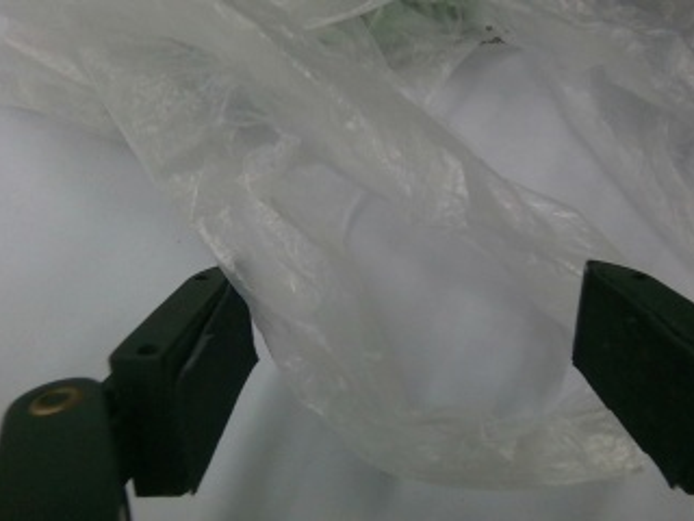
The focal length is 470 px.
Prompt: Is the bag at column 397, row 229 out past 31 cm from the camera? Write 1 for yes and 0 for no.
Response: 0

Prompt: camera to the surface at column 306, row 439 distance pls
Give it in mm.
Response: approx. 126 mm

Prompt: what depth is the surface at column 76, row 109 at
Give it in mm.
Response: approx. 151 mm

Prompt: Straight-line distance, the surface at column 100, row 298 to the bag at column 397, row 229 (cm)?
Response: approx. 9.3 cm

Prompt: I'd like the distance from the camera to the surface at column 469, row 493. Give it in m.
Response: approx. 0.112 m

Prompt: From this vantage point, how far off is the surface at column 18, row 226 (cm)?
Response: approx. 14.9 cm

